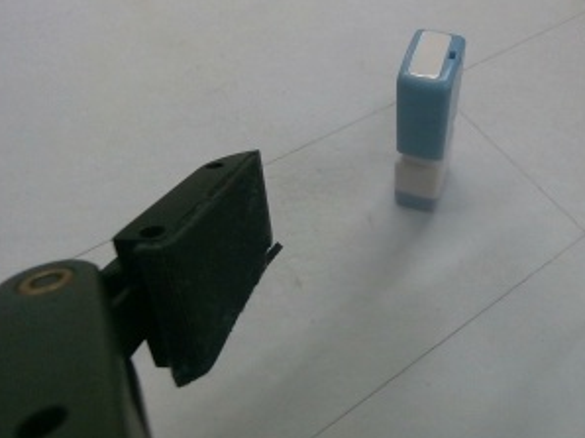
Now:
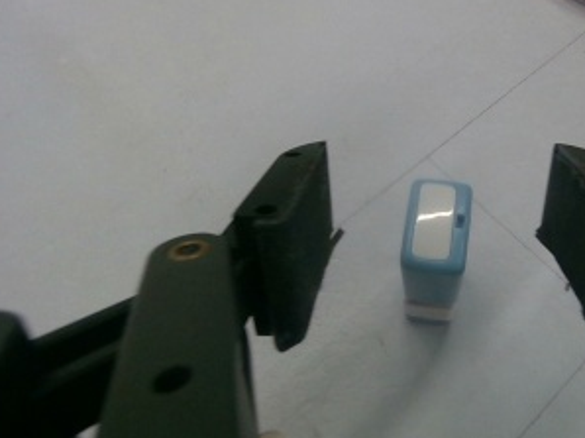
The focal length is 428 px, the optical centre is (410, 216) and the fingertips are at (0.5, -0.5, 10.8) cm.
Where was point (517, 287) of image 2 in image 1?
[504, 198]
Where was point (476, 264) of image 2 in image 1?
[465, 169]
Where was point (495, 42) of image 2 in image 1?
[507, 8]
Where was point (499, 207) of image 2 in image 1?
[493, 129]
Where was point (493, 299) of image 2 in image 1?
[478, 199]
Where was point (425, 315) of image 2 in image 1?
[412, 189]
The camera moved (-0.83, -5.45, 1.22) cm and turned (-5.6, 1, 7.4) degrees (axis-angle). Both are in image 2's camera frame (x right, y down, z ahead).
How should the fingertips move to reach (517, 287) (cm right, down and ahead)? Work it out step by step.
In image 1: (504, 198)
Lens distortion: small
Without the rotation = (504, 198) rotated by (5.6, -1, -7.4) degrees = (491, 144)
Shift in y = 144 - 287 = -143 px
Pixels from centre = 144 - 216 = -72 px
Depth = (focal length * move down - pixels from centre * move ahead) / shift = (428 * (-5.45) - (-72) * 1.22) / (-143) = (-2332.6 - (-87.84)) / (-143) = -2244.76 / (-143) = 15.7 cm
Right of the camera = (x - centre x) * depth / focal length = (517 - 410) * 15.7 / 428 = 3.9 cm
Down from the camera = (y - centre y) * depth / focal length = (287 - 216) * 15.7 / 428 = 2.6 cm
Offset = (right, down, depth) - fingertips = (3.9, 2.6, 15.7) - (0.5, -0.5, 10.8) = (3.4, 3.1, 4.9) cm
If I closed now, would that point be between the fingertips? no
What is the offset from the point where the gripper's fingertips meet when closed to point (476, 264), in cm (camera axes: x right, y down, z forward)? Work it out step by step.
In image 1: (465, 169)
Lens distortion: small
Without the rotation = (465, 169) rotated by (5.6, -1, -7.4) degrees = (449, 120)
Shift in y = 120 - 264 = -144 px
Pixels from centre = 120 - 216 = -96 px
Depth = (focal length * move down - pixels from centre * move ahead) / shift = (428 * (-5.45) - (-96) * 1.22) / (-144) = (-2332.6 - (-117.12)) / (-144) = -2215.48 / (-144) = 15.4 cm
Right of the camera = (x - centre x) * depth / focal length = (476 - 410) * 15.4 / 428 = 2.4 cm
Down from the camera = (y - centre y) * depth / focal length = (264 - 216) * 15.4 / 428 = 1.7 cm
Offset = (right, down, depth) - fingertips = (2.4, 1.7, 15.4) - (0.5, -0.5, 10.8) = (1.9, 2.2, 4.6) cm
If I closed now, would that point be between the fingertips? no
